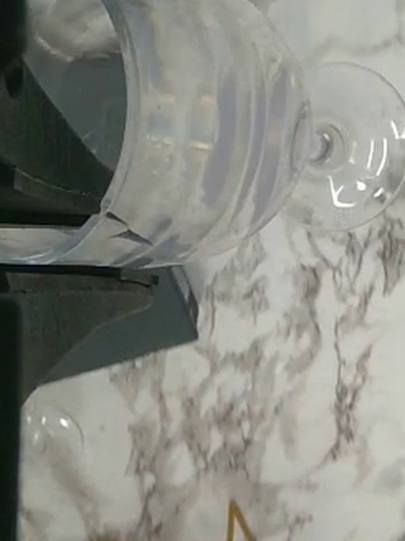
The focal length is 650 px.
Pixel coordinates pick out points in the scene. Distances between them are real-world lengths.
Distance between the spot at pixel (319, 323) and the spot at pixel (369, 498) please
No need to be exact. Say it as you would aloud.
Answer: one hundred sixty-five millimetres
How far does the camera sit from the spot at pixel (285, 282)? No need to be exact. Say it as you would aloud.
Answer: four hundred twenty-six millimetres
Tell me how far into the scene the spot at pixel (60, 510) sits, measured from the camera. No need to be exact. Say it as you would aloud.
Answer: five hundred twenty-two millimetres
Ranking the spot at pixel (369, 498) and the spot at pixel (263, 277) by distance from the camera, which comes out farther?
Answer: the spot at pixel (369, 498)
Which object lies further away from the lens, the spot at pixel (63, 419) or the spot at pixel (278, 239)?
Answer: the spot at pixel (63, 419)
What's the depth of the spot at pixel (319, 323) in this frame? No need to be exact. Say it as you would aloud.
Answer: four hundred thirty-seven millimetres
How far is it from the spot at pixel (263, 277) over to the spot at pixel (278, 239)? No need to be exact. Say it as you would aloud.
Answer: twenty-eight millimetres
